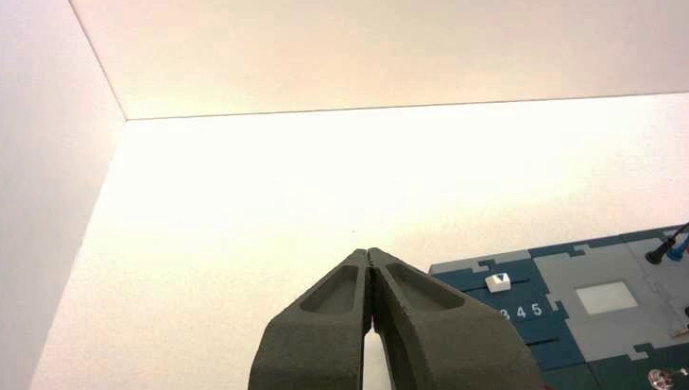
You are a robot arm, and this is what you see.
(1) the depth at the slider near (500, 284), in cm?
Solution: 36.9
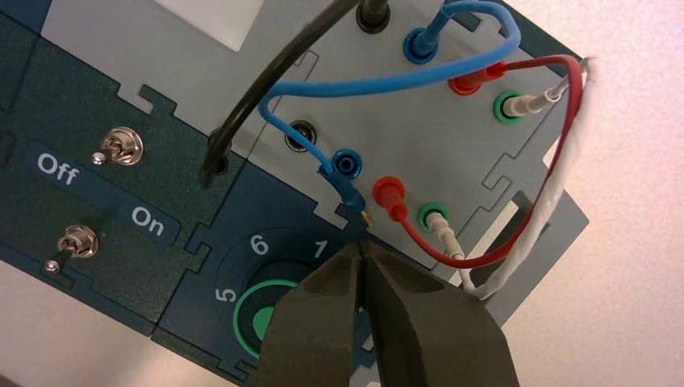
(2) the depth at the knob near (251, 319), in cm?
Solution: 14.7
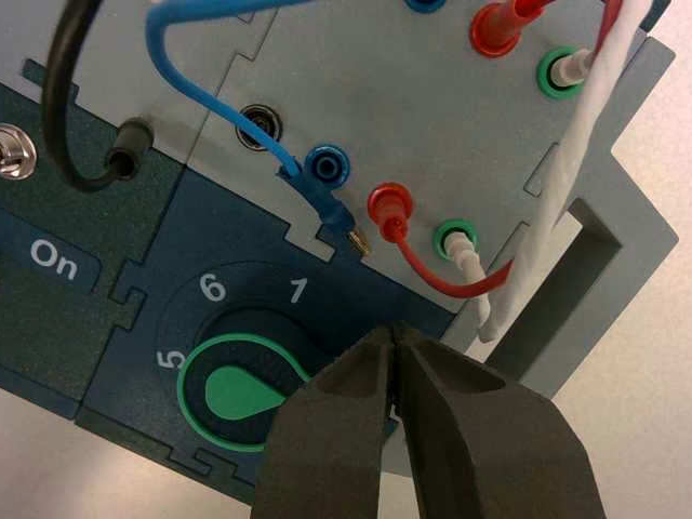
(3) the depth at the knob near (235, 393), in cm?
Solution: 14.1
